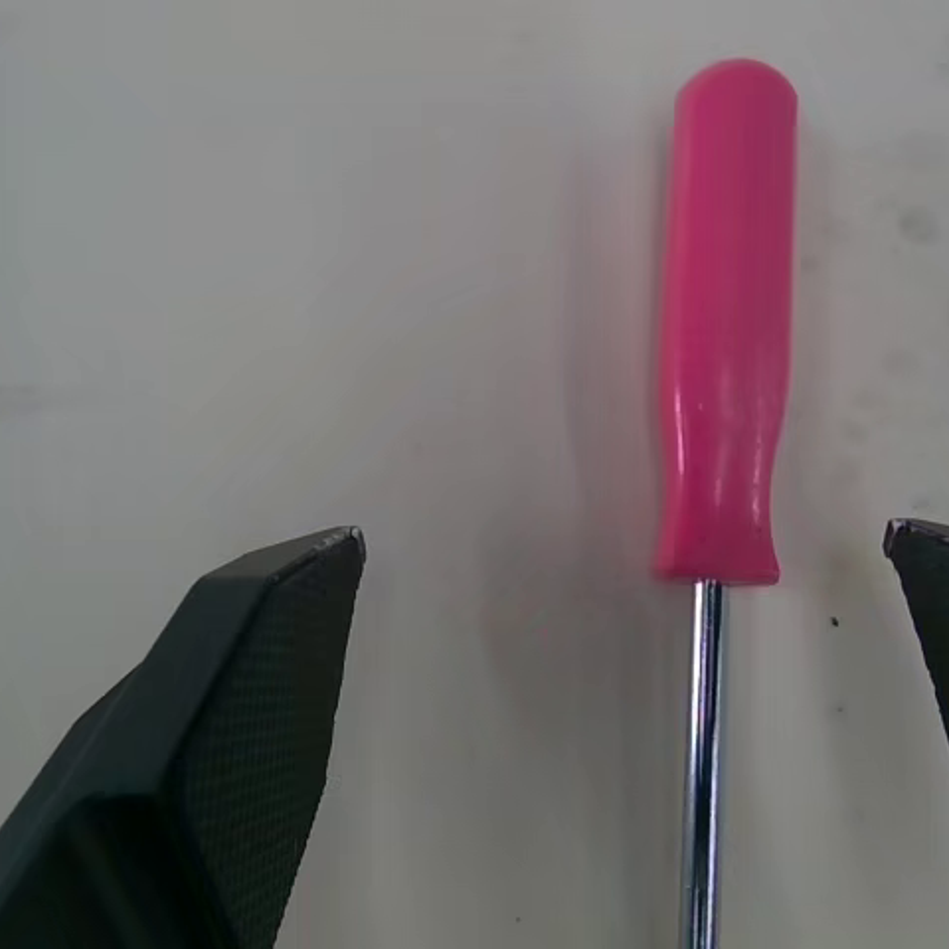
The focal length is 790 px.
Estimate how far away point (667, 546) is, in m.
0.122
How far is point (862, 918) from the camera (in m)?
0.112
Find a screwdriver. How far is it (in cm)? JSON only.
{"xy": [724, 315], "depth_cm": 12.0}
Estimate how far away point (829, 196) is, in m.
0.139
